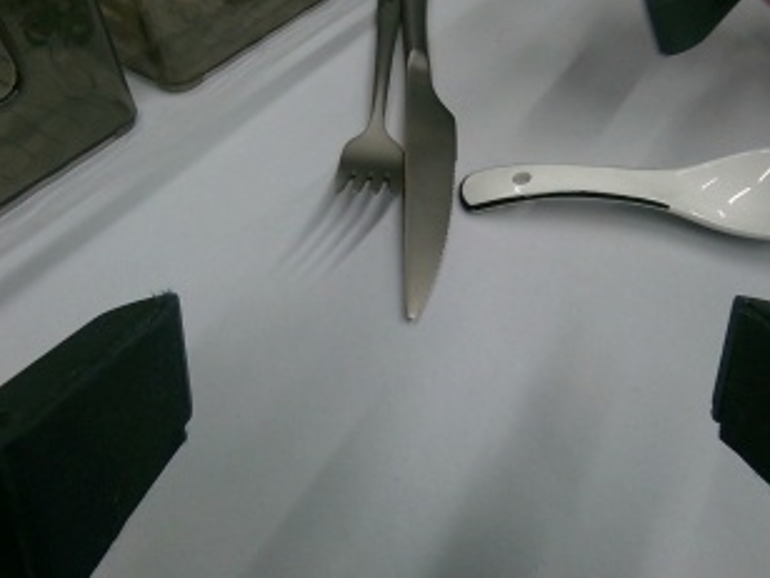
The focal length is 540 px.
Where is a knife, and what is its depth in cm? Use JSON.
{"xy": [428, 166], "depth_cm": 19.4}
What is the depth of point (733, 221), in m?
0.178
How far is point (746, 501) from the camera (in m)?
0.134
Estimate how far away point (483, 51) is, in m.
0.245
